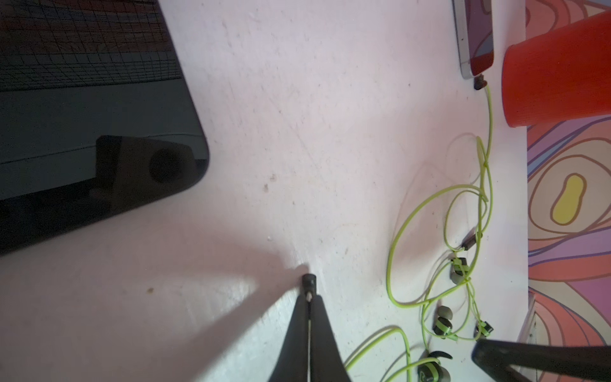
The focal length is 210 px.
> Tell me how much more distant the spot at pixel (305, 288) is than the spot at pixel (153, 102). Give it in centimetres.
Estimated 4.2 centimetres.
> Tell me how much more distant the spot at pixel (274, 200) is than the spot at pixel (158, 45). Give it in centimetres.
Estimated 3.2 centimetres.
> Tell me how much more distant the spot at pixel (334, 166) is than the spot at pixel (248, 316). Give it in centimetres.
Estimated 2.3 centimetres.
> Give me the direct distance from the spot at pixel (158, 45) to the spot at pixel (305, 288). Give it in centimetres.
Roughly 11.1 centimetres in a straight line.
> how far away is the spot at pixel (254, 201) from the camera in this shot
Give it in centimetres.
Roughly 9.4 centimetres from the viewpoint.
